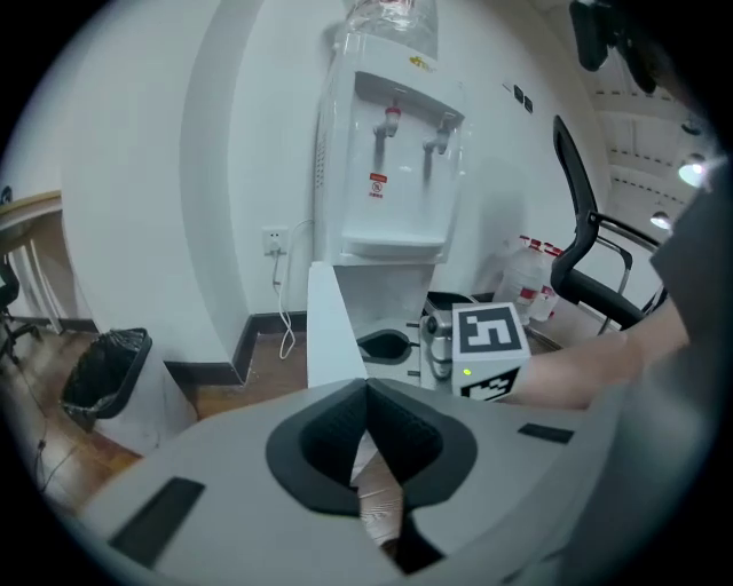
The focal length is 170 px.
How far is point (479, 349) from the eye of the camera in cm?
12.0

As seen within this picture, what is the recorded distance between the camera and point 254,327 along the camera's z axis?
0.60m

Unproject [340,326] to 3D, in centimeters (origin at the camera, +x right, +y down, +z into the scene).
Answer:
(-2.3, 3.4, 15.7)

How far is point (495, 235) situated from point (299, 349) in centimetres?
114.4

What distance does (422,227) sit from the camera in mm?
369

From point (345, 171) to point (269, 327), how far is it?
63.0 cm

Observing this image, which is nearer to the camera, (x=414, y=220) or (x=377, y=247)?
(x=377, y=247)

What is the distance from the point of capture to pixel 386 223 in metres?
0.34

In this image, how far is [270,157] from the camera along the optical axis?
405mm

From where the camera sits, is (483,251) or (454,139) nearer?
(454,139)

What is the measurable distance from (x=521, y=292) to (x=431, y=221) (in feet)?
2.96

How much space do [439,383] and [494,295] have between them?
119.5 cm

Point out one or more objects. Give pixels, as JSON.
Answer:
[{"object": "door", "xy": [330, 331]}, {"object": "office chair", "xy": [600, 297]}]

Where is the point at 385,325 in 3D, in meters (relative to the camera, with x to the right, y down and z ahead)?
(0.024, 0.043, 0.204)

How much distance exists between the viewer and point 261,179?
0.43 metres

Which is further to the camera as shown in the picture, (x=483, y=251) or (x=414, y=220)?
(x=483, y=251)

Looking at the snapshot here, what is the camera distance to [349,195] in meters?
0.28

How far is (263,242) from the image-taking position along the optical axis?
1.680ft
